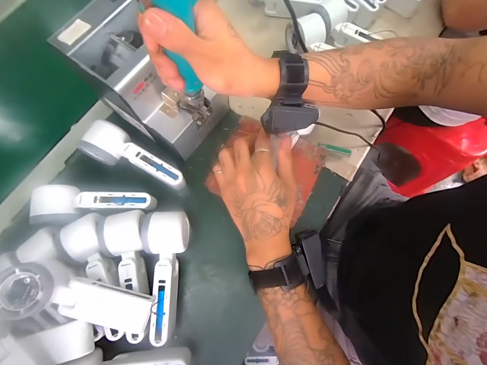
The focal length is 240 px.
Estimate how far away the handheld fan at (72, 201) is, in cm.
34.8
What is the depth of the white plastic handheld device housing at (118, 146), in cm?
36.0
